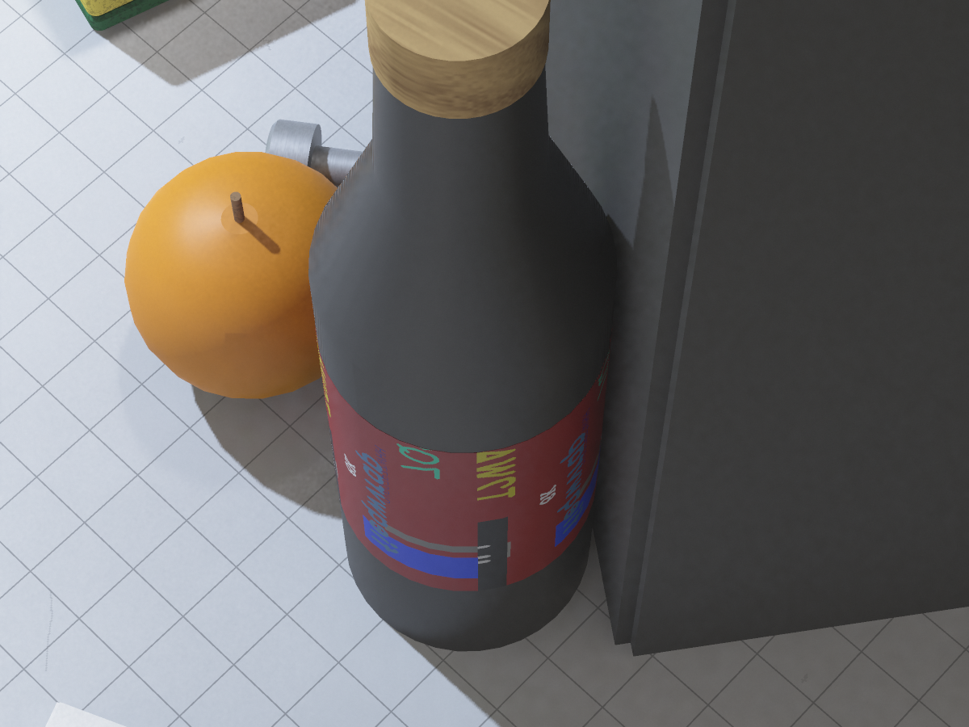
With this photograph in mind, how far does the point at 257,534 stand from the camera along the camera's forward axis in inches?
23.50

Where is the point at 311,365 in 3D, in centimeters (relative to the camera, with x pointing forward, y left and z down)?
(58.4, 4.2, 0.0)

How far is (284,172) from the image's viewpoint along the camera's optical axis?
583 millimetres

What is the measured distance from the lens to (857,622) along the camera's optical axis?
0.586m

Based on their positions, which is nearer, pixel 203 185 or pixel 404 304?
pixel 404 304

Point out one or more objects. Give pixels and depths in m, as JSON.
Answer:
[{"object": "bottle", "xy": [463, 330], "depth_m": 0.447}]

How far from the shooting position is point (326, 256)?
18.17 inches

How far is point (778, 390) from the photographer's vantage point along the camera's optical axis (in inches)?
18.09

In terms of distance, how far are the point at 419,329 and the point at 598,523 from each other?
0.146 m

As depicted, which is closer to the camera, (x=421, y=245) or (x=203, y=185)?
(x=421, y=245)

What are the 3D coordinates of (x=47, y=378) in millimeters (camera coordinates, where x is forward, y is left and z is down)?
(616, 110, 4)

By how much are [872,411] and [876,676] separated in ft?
0.411

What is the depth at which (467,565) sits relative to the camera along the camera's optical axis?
53.4cm

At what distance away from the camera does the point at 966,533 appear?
1.783 ft

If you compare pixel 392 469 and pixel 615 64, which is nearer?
pixel 615 64

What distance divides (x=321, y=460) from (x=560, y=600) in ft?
0.234

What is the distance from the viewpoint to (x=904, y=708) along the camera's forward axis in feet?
1.893

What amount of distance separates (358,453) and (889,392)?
0.361ft
